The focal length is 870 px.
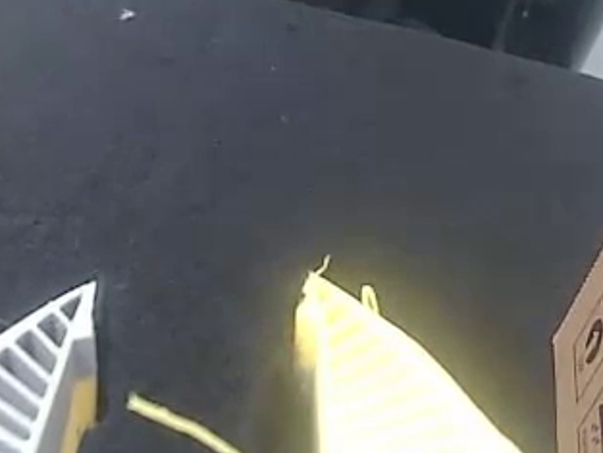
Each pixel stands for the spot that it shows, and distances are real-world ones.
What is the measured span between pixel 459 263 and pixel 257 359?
92mm

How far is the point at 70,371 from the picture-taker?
11.3cm

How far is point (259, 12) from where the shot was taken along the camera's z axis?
43.6 cm

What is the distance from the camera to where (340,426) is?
104 millimetres

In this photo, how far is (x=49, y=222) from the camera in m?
0.29

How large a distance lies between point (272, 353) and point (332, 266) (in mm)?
47

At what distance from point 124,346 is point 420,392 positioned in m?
0.17

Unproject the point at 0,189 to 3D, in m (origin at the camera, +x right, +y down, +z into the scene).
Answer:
(-0.105, -0.012, 0.300)

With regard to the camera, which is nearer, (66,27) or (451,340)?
(451,340)

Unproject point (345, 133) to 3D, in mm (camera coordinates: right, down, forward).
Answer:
(19, -39, 371)

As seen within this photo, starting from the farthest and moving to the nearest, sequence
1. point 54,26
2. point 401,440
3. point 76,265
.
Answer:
point 54,26 → point 76,265 → point 401,440

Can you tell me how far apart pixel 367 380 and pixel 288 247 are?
199 mm

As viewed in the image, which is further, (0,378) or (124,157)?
(124,157)

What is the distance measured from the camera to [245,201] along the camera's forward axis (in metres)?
0.32

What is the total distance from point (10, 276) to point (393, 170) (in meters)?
0.16

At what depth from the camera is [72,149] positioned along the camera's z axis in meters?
0.33

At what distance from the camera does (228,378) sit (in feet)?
0.86

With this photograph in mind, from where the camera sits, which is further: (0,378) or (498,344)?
(498,344)

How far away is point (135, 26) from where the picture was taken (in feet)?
1.32

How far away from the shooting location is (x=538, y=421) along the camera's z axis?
27.7cm

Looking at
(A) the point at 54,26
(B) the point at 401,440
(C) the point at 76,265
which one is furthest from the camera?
(A) the point at 54,26

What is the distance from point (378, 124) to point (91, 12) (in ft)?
0.48

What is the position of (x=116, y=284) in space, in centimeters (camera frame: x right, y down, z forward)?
(-5.9, 1.9, 27.9)
